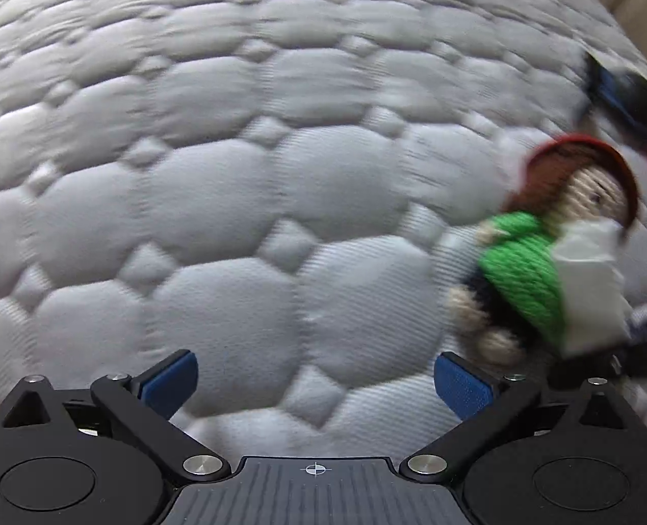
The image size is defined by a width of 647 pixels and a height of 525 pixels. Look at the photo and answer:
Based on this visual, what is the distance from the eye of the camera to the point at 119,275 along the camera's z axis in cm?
16.9

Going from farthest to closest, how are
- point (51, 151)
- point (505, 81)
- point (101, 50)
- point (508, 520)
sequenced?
point (505, 81)
point (101, 50)
point (51, 151)
point (508, 520)

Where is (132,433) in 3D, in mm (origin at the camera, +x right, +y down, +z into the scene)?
(-39, 35, 66)

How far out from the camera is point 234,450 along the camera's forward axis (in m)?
0.151

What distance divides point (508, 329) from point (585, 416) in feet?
0.325

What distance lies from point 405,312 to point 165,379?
0.115 metres

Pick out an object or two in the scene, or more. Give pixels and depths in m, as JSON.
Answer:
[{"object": "mattress", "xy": [222, 211], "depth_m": 0.187}, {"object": "white tag", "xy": [591, 282], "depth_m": 0.141}, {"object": "doll", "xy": [527, 267], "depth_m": 0.151}]

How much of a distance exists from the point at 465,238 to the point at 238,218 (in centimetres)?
12.0

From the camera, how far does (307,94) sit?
21.6 centimetres

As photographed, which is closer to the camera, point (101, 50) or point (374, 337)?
point (374, 337)

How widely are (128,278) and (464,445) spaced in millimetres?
164

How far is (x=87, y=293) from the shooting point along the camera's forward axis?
0.164m

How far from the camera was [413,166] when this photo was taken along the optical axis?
208 millimetres

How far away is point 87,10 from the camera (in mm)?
228

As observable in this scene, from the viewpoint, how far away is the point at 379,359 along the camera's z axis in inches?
6.80

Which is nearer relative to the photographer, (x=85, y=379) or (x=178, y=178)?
(x=85, y=379)

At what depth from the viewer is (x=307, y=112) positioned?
8.34 inches

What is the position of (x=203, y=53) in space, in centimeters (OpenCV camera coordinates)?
(-8.0, -14.0, 21.9)
